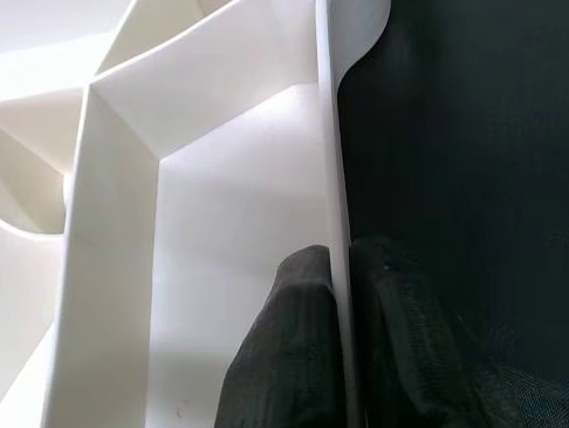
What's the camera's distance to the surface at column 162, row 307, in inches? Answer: approx. 4.2 inches
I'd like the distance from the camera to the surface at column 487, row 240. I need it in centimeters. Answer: approx. 9.1 centimeters
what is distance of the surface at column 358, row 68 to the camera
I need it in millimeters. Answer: approx. 117 millimeters
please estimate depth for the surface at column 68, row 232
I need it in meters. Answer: approx. 0.083 meters
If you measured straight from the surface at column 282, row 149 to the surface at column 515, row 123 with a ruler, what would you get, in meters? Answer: approx. 0.053 meters
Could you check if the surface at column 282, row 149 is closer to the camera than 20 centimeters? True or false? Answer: true
